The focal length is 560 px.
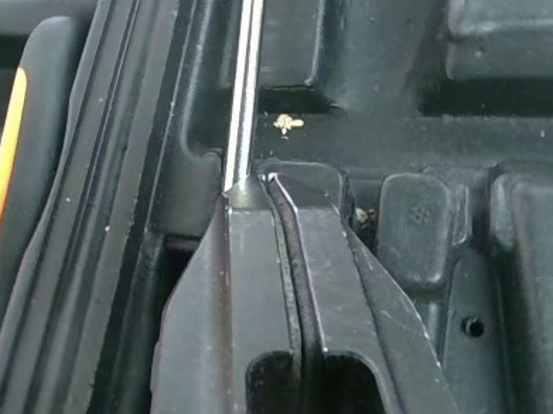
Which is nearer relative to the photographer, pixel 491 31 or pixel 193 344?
pixel 193 344

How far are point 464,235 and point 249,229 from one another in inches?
1.75

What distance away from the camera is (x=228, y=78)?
0.410 ft

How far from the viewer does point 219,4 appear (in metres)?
0.127

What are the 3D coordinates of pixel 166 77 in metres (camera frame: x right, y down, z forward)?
(-0.023, -0.027, 0.114)

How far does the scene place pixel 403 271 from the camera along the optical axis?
99mm

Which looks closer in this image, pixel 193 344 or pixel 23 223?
pixel 193 344

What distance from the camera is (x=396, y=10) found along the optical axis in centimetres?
13.3

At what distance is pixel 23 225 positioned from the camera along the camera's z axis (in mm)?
107

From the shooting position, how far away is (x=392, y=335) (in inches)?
2.53

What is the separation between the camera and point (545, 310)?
9.4cm

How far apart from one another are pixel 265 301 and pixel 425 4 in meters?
0.096

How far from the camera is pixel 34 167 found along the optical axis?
110 mm

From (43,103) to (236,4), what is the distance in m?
0.051

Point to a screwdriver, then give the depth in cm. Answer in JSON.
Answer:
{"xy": [249, 52], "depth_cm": 11.6}

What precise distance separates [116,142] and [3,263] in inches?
1.29

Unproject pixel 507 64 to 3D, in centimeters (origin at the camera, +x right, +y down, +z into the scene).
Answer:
(4.5, -2.8, 11.2)

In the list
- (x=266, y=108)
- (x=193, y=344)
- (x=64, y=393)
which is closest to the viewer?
(x=193, y=344)
